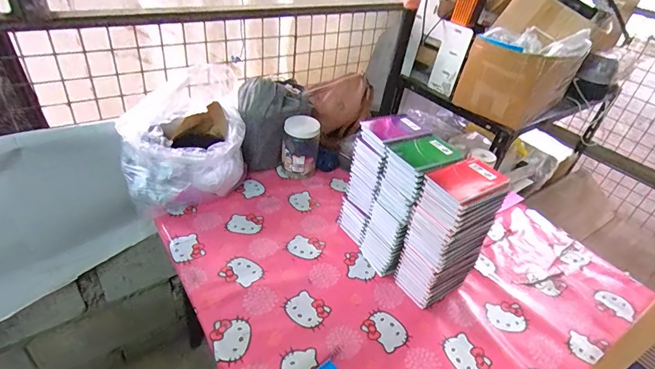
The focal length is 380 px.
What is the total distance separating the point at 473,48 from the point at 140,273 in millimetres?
1205

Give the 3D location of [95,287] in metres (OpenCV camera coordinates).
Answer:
(-0.659, 0.292, 1.063)

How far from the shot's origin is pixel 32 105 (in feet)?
2.74

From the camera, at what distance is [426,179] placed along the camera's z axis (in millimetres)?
663

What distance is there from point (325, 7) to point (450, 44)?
410 millimetres

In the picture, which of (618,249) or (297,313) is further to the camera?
(618,249)

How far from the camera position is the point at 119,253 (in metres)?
1.05

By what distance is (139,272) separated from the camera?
1133 mm

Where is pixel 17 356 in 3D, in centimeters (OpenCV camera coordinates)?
(-84.0, 46.7, 101.6)

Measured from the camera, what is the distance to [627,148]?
161.6 centimetres

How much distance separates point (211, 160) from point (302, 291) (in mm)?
379

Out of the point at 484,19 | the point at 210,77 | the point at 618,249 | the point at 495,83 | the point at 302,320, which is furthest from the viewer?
the point at 618,249

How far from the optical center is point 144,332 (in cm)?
125.3

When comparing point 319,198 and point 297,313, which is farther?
point 319,198

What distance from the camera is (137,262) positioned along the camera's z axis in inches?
43.64

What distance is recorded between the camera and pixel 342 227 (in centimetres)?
92.8

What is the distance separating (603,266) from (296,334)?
2.493 ft

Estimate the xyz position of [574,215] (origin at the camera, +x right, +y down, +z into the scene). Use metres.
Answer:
(0.978, 0.122, 1.508)

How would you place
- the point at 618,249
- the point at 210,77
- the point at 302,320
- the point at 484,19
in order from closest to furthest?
1. the point at 302,320
2. the point at 210,77
3. the point at 484,19
4. the point at 618,249

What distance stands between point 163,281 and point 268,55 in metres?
0.78

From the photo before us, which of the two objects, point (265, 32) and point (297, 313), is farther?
point (265, 32)

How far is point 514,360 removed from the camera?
2.296 feet

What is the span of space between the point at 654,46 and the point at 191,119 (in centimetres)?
166.6
